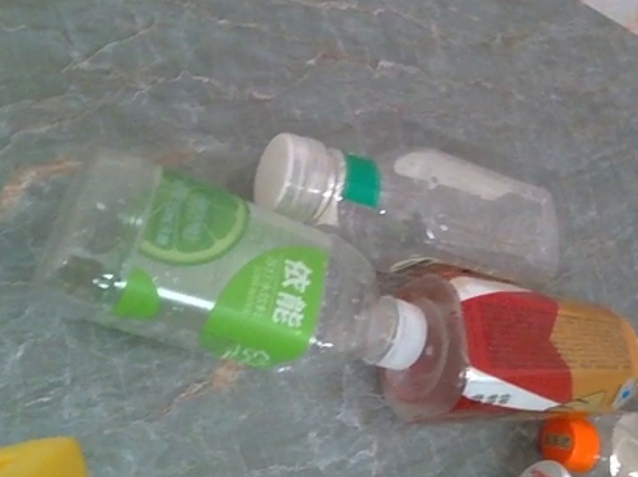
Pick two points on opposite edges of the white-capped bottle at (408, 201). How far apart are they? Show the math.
Physical size ≈ 5.8 cm
Endpoints: (401, 268), (414, 150)
Size in the image = √((414 - 401)² + (268 - 150)²) = 119 px
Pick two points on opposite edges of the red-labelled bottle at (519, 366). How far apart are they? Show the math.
Physical size ≈ 6.1 cm
Endpoints: (519, 287), (519, 415)
Size in the image = 415 - 287 = 128 px
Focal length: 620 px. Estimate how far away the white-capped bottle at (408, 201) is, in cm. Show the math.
Distance from the camera = focal length × physical size / size in the image = 620 × 5.8 / 119 = 30.2 cm
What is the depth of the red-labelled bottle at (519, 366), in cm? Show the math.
Distance from the camera = focal length × physical size / size in the image = 620 × 6.1 / 128 = 29.5 cm
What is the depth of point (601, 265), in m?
0.46
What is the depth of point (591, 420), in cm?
35.7
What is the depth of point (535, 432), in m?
0.37
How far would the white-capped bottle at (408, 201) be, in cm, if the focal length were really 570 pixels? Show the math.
Distance from the camera = focal length × physical size / size in the image = 570 × 5.8 / 119 = 27.8 cm
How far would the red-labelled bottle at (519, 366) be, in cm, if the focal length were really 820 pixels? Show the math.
Distance from the camera = focal length × physical size / size in the image = 820 × 6.1 / 128 = 39.1 cm
